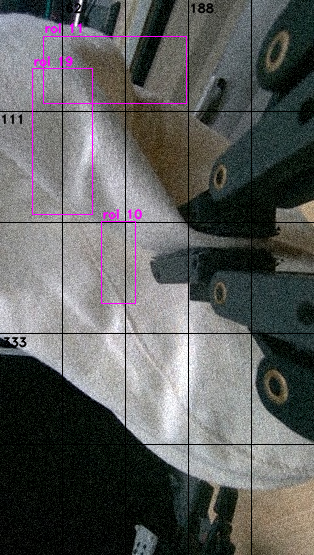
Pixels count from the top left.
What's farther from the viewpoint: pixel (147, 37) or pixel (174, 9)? Pixel (174, 9).
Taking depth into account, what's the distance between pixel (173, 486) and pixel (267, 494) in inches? 51.0 inches.
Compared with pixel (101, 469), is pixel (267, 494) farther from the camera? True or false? False.
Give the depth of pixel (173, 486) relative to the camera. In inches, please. 56.1 inches.
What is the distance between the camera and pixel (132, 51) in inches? 41.3 inches.
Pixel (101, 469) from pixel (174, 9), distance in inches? 75.9 inches.
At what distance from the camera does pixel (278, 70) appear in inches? 2.1 inches.
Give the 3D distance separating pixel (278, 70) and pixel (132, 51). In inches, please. 50.5 inches.
